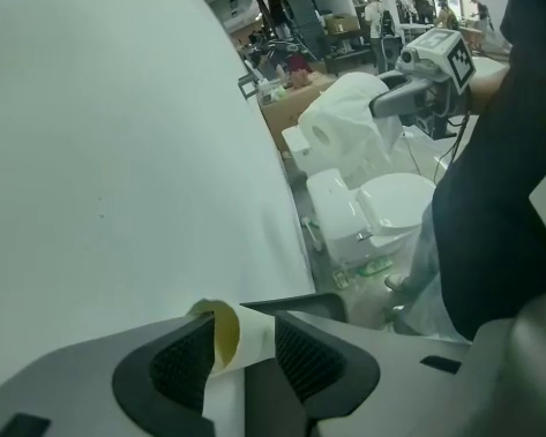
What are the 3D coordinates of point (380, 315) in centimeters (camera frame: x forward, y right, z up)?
(84.6, 62.1, -52.4)

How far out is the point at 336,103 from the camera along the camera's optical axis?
19.9 cm

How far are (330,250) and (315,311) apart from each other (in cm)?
59.7

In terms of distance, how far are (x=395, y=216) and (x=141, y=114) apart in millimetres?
896

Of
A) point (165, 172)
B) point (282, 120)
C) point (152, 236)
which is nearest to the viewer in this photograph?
point (152, 236)

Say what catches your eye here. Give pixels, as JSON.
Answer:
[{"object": "old tube", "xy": [224, 333]}]

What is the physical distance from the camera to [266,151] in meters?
0.893

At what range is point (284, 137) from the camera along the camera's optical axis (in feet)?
4.842

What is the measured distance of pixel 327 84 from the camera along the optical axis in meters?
1.684

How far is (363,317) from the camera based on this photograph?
2.832 feet

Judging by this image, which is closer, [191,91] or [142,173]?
[142,173]

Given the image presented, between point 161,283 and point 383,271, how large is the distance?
117.8cm

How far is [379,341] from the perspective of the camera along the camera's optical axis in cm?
6.3

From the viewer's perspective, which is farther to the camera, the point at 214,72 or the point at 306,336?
the point at 214,72

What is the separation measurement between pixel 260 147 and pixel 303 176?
851 mm

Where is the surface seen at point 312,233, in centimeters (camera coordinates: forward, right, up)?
(118.2, 26.6, -9.9)

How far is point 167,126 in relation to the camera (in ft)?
0.497

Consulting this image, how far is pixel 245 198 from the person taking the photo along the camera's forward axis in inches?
12.96
